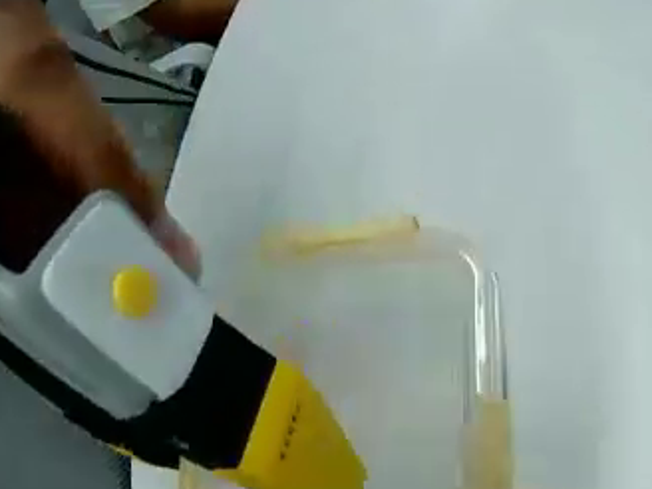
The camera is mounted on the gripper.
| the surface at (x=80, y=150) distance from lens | 0.08 m. |
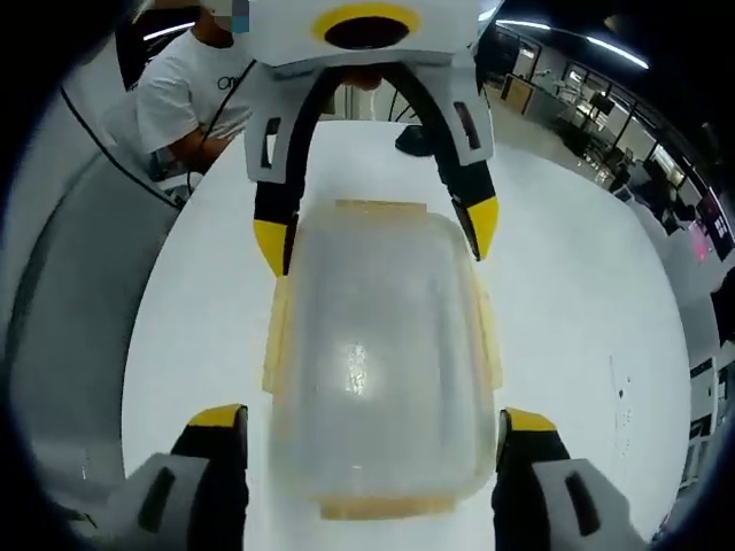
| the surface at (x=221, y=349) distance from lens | 0.18 m. |
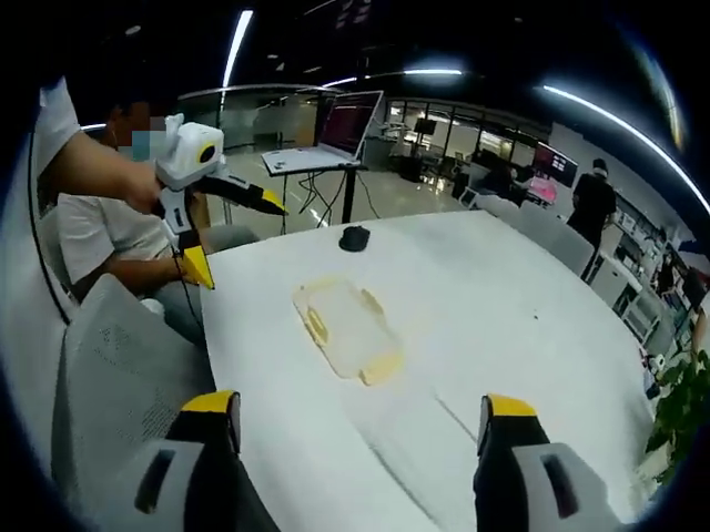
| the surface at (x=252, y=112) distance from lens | 3.83 m. |
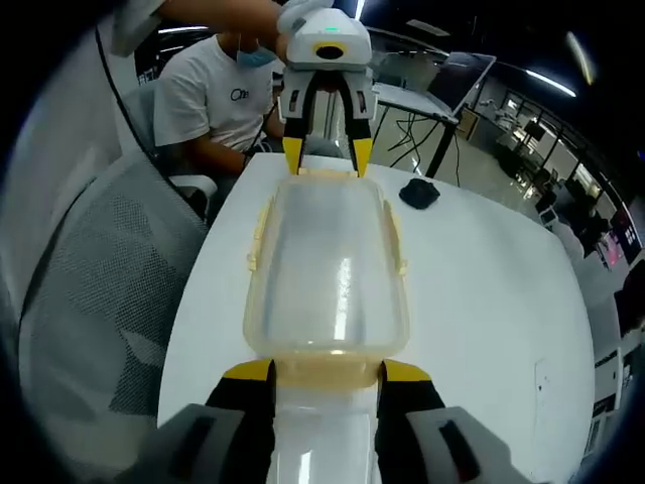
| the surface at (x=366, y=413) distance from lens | 0.18 m. |
